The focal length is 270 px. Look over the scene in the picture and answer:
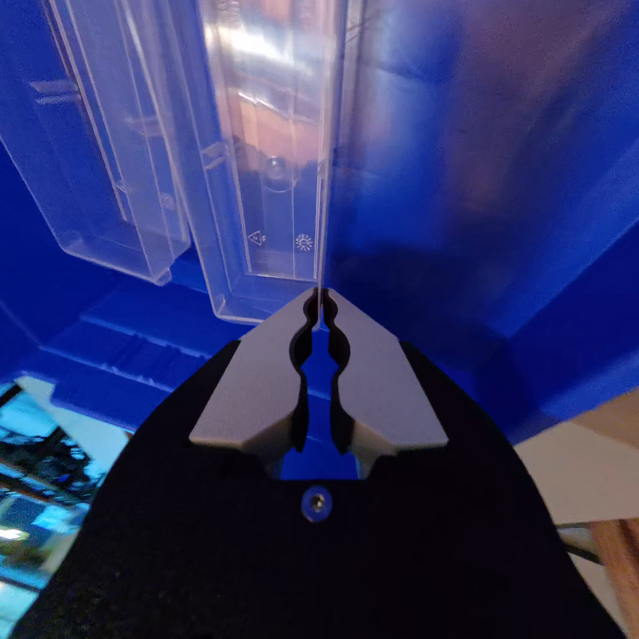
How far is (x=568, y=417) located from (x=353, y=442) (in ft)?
0.414

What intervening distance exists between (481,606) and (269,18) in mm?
166

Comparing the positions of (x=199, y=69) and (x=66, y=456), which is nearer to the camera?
(x=199, y=69)

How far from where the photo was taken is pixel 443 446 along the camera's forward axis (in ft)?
0.210

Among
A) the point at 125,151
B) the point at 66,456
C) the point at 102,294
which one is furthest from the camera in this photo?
the point at 66,456

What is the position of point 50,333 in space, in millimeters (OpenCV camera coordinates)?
(-161, 8, 160)

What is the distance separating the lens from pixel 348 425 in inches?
2.75

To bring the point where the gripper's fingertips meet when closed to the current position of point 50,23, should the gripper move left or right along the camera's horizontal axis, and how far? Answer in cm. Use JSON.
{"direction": "left", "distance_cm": 11.2}

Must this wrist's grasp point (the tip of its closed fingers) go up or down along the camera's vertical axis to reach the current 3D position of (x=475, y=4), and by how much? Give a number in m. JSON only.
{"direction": "up", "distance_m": 0.084}

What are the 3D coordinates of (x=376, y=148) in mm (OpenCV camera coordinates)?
(25, -74, 116)

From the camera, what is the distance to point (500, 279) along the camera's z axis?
0.463 ft

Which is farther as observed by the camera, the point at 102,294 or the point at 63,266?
the point at 102,294

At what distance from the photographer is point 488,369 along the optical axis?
17.4 centimetres

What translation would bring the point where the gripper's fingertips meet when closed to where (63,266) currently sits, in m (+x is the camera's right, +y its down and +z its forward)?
(-0.147, -0.016, 0.002)

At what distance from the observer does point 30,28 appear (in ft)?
0.349

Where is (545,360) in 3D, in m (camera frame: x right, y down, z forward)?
(0.114, 0.021, 0.135)

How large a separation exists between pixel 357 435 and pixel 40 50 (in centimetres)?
19.4

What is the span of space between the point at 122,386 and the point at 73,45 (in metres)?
0.162

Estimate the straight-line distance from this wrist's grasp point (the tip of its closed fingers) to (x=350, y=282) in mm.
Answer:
25

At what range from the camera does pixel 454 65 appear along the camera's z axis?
3.69 inches

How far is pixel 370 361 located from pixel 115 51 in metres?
0.159

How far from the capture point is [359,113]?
11.0 cm

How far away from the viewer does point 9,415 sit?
321.4 cm

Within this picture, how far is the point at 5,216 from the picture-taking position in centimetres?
12.4

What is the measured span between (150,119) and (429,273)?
6.13 inches

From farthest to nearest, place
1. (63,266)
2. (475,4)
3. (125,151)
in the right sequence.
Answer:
(63,266) > (125,151) > (475,4)

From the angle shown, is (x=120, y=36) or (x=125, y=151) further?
(x=125, y=151)
